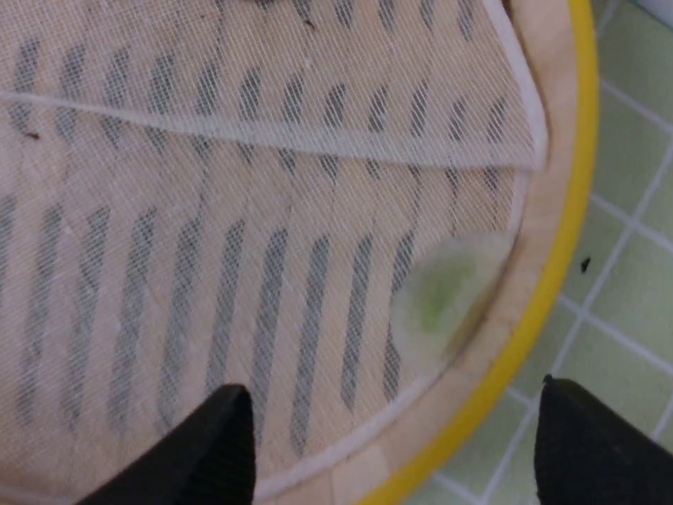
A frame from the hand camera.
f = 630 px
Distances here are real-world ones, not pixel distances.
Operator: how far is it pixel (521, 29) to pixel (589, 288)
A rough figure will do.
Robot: 102 mm
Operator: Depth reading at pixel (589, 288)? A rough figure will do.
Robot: 243 mm
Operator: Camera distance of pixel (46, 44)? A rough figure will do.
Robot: 210 mm
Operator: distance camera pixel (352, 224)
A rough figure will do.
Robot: 215 mm
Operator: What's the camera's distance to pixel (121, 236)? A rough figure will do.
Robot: 210 mm
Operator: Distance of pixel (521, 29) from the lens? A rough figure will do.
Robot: 207 mm
